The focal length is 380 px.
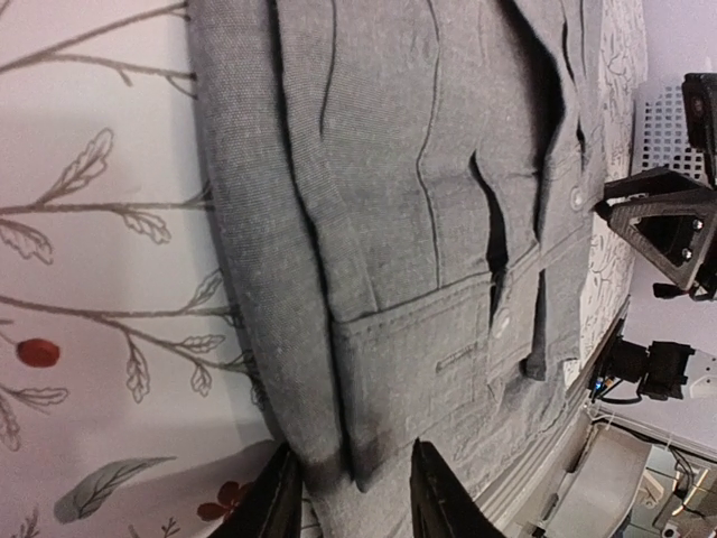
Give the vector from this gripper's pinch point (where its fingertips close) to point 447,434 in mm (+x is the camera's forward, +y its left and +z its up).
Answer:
(32, -33, -10)

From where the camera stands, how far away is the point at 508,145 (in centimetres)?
12.3

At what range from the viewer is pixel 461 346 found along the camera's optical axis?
0.11m

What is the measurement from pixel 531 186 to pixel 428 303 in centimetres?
7.9

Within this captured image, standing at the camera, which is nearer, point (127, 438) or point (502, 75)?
point (127, 438)

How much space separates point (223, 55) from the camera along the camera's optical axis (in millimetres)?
57

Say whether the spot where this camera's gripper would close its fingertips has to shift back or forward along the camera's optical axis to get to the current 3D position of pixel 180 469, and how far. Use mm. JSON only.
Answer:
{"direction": "back", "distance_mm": 22}

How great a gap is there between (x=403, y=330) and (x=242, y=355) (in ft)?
0.12

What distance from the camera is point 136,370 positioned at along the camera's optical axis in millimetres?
62

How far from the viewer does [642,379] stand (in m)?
0.46

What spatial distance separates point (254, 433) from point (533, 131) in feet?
0.47

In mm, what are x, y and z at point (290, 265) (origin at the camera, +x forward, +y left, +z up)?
(71, 12, 0)

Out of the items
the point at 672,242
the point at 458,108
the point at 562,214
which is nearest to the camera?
the point at 458,108

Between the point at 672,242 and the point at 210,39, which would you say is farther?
the point at 672,242

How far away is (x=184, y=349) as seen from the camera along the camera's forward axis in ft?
0.23

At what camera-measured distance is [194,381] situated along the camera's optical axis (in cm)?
7.1

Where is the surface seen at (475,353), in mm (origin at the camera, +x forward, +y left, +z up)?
(118, -39, -29)

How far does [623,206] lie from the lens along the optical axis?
0.19m

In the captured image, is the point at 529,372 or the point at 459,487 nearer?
the point at 459,487

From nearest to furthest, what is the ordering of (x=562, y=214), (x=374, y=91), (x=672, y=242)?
(x=374, y=91) → (x=562, y=214) → (x=672, y=242)

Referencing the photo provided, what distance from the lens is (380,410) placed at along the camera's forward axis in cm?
9.1

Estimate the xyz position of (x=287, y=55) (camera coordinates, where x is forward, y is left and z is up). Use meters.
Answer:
(0.061, 0.012, 0.038)

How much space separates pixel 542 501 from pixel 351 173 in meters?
0.75

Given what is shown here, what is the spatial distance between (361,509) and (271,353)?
6.9cm

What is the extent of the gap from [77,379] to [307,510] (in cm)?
8.4

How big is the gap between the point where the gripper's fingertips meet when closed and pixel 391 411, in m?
0.02

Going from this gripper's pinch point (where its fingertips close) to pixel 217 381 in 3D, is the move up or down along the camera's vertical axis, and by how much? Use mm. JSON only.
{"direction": "up", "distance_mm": 27}
